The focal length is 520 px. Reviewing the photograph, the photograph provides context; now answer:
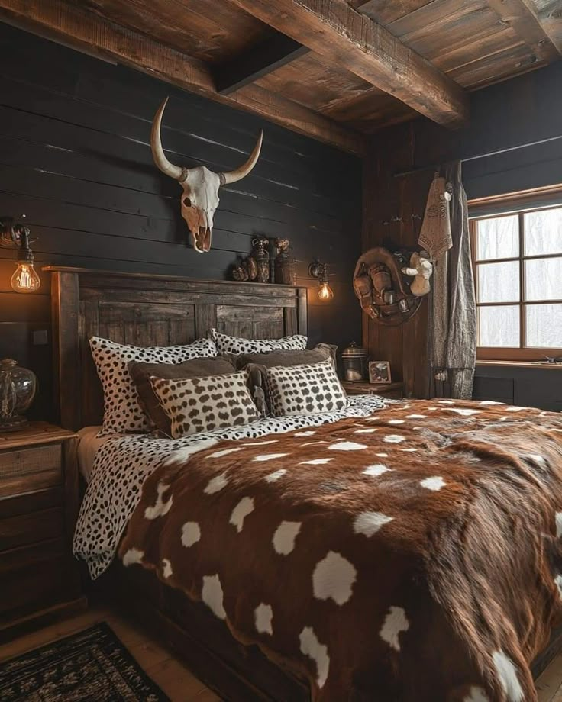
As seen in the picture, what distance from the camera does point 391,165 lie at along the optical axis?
402 cm

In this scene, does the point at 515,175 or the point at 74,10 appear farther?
the point at 515,175

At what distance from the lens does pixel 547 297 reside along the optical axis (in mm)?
3381

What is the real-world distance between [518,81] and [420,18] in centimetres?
107

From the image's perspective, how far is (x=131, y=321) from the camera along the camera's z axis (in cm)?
273

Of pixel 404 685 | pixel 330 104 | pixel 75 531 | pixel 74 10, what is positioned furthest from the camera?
pixel 330 104

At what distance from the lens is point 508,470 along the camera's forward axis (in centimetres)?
157

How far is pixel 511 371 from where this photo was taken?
343 centimetres

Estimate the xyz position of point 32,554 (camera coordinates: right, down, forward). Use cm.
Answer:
(-96, 78, 200)

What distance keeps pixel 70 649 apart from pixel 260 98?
3.16 m

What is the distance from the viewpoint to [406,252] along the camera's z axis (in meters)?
3.91

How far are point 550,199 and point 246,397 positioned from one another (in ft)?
7.85

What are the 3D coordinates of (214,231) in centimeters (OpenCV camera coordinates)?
(-41, -74, 322)

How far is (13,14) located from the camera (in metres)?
2.31

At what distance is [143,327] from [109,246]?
46 cm

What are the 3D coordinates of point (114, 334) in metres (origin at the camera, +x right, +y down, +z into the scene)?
(-0.85, -0.08, 2.67)

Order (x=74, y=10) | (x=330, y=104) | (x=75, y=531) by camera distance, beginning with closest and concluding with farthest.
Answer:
(x=75, y=531) < (x=74, y=10) < (x=330, y=104)

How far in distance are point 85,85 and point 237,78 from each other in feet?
2.74

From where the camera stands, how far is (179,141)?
9.93 feet

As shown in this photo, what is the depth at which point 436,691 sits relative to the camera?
97 cm

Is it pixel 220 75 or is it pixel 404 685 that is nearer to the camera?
pixel 404 685

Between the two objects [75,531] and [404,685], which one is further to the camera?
[75,531]

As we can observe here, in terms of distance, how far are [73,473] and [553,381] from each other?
9.17ft
